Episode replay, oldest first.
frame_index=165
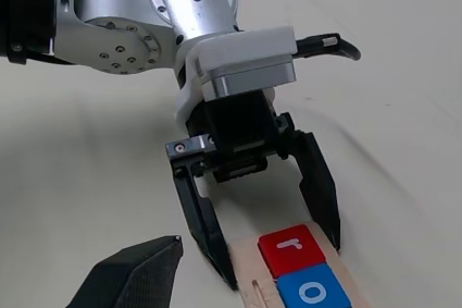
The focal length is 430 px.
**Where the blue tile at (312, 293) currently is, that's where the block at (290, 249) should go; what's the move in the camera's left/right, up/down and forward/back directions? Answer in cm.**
1.1 cm to the right; 2.2 cm down; 2.1 cm back.

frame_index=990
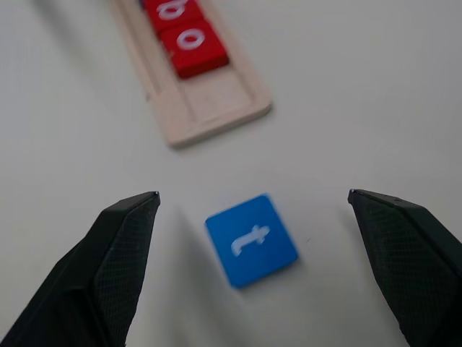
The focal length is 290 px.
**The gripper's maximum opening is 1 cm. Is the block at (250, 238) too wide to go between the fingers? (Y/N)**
Y.

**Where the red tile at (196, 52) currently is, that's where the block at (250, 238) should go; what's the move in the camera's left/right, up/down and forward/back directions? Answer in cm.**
2.5 cm to the left; 8.8 cm up; 4.2 cm forward.

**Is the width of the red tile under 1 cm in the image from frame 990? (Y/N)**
N.

